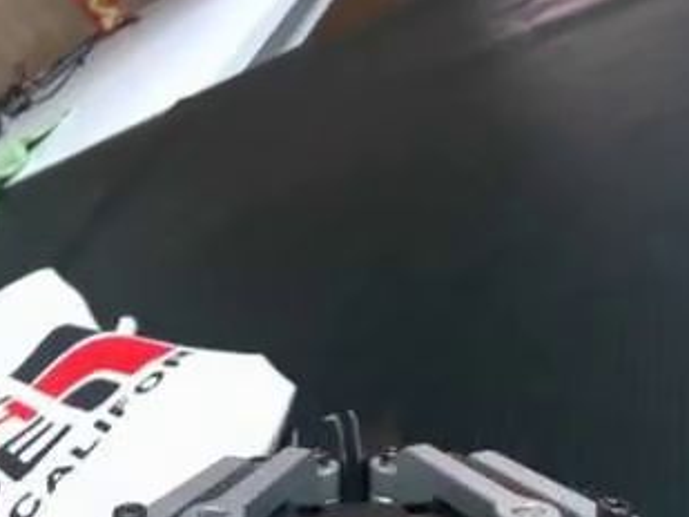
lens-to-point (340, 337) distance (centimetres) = 24.5
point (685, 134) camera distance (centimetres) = 21.9
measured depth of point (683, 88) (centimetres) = 23.4
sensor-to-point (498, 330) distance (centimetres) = 20.7
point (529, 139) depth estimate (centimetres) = 26.0
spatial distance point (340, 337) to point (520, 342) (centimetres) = 6.6
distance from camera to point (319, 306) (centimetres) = 26.2
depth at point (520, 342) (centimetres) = 20.1
